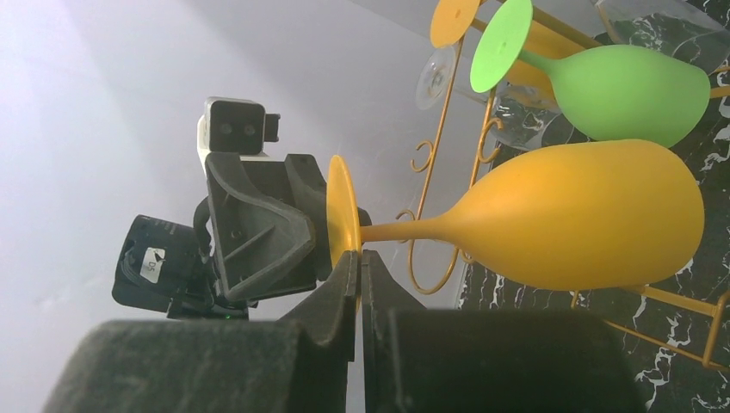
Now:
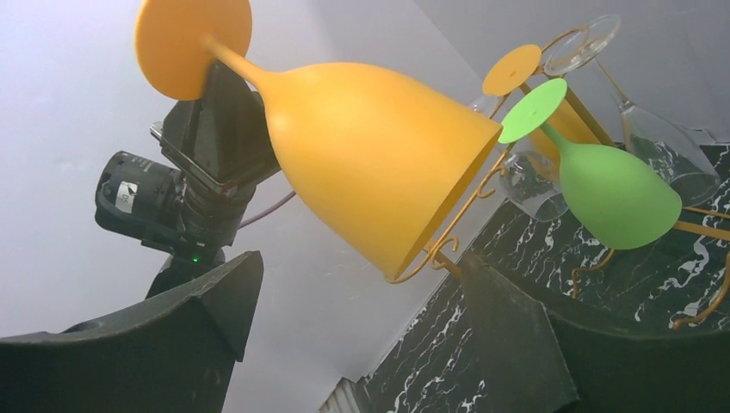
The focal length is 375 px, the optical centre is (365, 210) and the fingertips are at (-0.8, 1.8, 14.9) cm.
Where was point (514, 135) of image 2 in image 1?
[492, 78]
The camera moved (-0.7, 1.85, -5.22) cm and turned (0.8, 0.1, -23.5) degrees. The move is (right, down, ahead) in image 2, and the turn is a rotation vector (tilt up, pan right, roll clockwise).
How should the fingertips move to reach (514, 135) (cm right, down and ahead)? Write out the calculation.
In image 1: (492, 78)
Lens distortion: small
Without the rotation = (492, 78) rotated by (-0.8, -0.1, 23.5) degrees = (532, 145)
Disparity in x = 532 - 514 = 18 px
Pixels from centre = 532 - 365 = 167 px
Depth = (focal length * move right - pixels from centre * move ahead) / disparity = (375 * (-0.7) - 167 * (-5.22)) / 18 = (-262.5 - (-871.74)) / 18 = 609.24 / 18 = 33.8 cm
Right of the camera = (x - centre x) * depth / focal length = (514 - 365) * 33.8 / 375 = 13.4 cm
Down from the camera = (y - centre y) * depth / focal length = (135 - 210) * 33.8 / 375 = -6.8 cm
Offset = (right, down, depth) - fingertips = (13.4, -6.8, 33.8) - (-0.8, 1.8, 14.9) = (14.2, -8.6, 18.9) cm
If I closed now, would that point be between the fingertips? no
